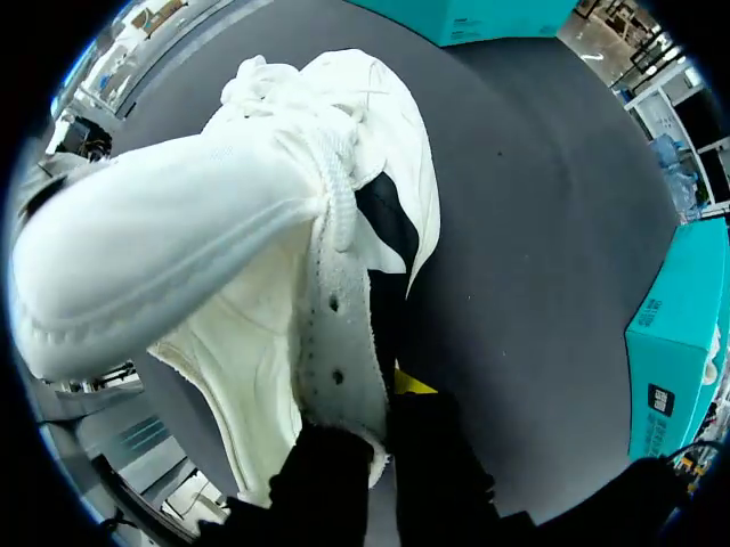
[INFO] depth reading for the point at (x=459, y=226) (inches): 7
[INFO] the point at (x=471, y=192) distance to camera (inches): 7
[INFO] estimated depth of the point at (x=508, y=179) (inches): 7
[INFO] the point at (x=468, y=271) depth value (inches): 7
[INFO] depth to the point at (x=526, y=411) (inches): 7
